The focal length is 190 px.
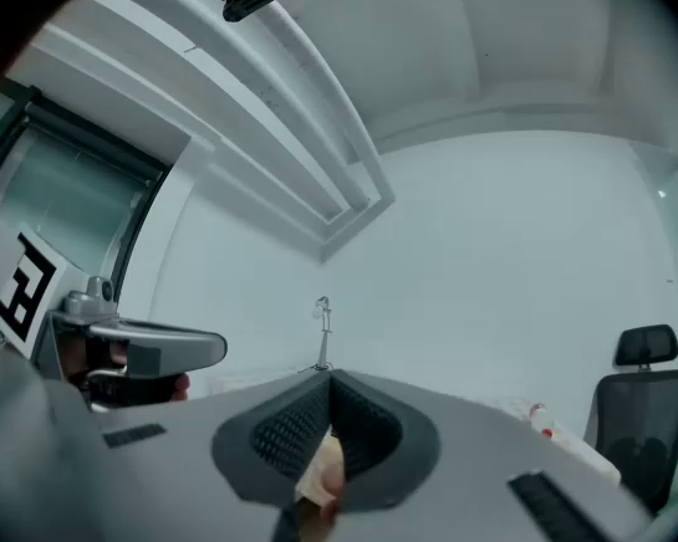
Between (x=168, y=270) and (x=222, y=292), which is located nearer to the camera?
(x=168, y=270)

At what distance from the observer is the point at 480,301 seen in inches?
31.65

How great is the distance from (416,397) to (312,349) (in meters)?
1.26

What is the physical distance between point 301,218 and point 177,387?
1219mm

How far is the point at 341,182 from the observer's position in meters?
1.12

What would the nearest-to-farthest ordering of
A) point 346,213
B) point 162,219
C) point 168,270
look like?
point 162,219 → point 168,270 → point 346,213

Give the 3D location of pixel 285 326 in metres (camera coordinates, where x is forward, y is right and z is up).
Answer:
(1.036, -0.310, -0.323)

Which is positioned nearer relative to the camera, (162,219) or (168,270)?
(162,219)

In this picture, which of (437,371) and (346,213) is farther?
(346,213)

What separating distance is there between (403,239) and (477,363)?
2.582 feet

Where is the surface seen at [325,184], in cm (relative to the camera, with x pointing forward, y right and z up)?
(126.9, -9.3, 61.7)

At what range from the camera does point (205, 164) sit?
2.229 feet

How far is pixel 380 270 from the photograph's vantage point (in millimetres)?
1136

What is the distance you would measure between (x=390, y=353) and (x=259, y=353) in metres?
0.69

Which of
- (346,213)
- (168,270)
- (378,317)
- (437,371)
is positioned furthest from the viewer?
(346,213)

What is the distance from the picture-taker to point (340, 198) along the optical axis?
4.622 feet

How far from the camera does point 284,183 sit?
3.640 feet

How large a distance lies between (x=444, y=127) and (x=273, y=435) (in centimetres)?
217.5

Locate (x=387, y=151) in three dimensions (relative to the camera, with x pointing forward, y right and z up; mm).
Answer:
(1491, 437, 1064)

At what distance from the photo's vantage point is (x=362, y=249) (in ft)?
4.09

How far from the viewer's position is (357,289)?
117.1cm

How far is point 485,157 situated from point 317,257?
1.39m

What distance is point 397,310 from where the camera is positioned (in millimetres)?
1005
